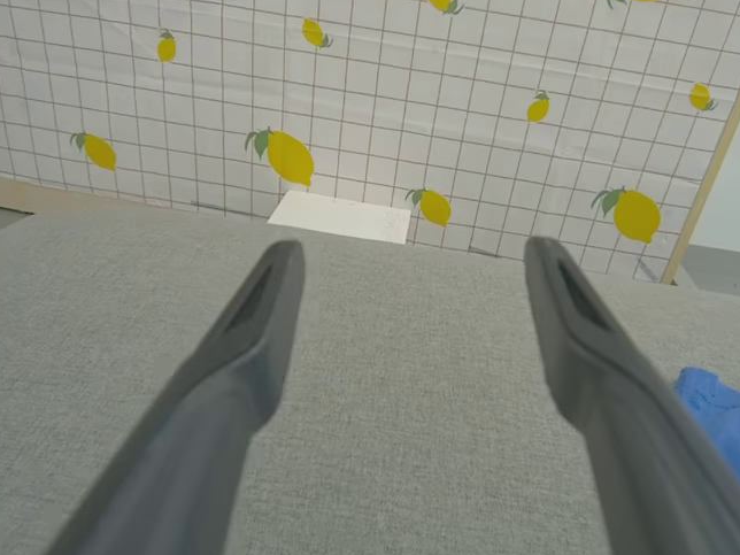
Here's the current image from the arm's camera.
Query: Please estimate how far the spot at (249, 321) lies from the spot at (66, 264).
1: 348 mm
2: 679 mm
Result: 1
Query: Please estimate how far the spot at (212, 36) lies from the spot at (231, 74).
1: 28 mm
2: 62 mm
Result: 2
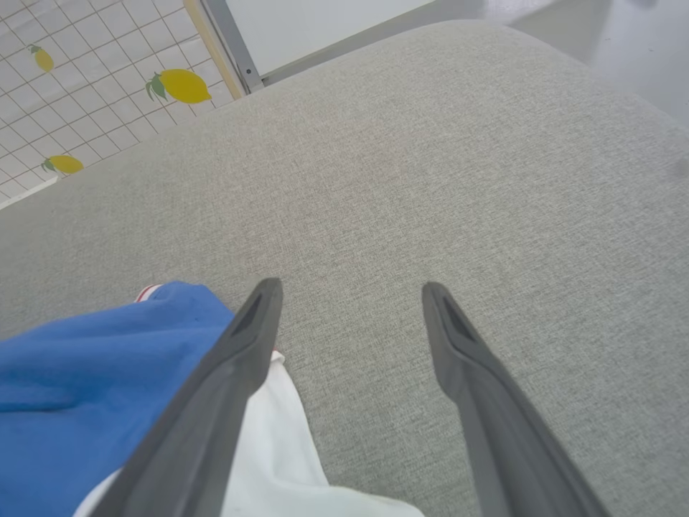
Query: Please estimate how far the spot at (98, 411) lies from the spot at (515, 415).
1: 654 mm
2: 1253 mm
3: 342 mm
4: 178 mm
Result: 4
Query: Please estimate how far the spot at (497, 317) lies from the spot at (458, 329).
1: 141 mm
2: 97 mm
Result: 2
